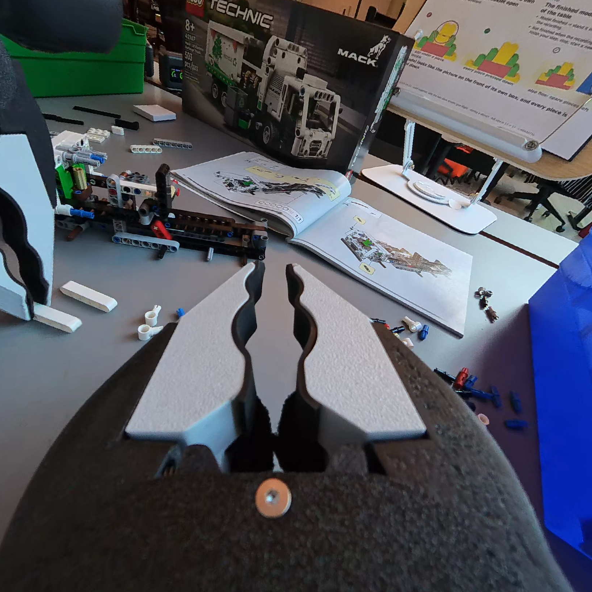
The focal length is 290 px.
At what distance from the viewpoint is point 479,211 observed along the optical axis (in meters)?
0.560

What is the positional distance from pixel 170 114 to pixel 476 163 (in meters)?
1.702

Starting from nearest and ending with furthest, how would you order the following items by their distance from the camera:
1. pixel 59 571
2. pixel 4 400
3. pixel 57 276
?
pixel 59 571
pixel 4 400
pixel 57 276

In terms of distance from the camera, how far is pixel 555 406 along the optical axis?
22.4 cm

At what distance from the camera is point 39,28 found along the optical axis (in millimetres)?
75

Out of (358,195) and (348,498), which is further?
(358,195)

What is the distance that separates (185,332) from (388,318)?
0.223m

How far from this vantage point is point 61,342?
0.173 meters

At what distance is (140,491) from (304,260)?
270 mm

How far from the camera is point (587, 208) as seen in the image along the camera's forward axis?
10.968 ft

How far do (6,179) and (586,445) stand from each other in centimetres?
34.9

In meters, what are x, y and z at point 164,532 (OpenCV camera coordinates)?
(-0.021, 0.037, 0.044)

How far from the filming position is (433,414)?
69 mm

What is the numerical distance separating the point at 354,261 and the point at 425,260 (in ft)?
0.351

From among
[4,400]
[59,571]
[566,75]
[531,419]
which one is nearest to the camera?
[59,571]

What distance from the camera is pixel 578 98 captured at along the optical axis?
0.364 m

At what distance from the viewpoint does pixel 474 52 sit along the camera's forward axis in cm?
40.8

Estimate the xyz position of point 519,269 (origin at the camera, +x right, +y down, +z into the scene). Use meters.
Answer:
(0.309, -0.038, 0.430)

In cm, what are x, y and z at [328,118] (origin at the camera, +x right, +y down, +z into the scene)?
(4.4, -25.5, 42.1)

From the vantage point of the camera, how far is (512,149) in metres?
0.382

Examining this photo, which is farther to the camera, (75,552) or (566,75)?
(566,75)

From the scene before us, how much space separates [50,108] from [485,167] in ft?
6.162

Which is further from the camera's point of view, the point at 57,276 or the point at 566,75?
the point at 566,75
